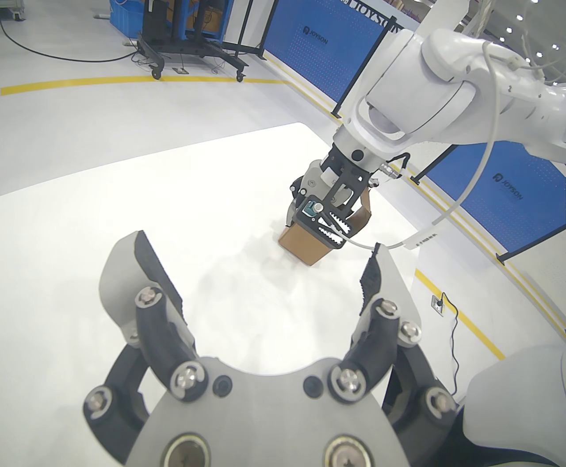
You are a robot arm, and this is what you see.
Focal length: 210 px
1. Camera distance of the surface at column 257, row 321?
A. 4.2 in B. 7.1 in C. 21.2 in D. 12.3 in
D
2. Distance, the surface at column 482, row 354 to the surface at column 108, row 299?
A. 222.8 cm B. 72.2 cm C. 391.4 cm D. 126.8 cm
A
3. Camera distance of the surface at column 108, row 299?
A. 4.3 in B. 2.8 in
B
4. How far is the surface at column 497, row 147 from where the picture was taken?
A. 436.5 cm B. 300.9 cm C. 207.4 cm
C
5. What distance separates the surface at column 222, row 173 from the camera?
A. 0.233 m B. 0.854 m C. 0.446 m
C
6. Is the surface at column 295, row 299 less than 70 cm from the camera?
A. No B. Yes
B
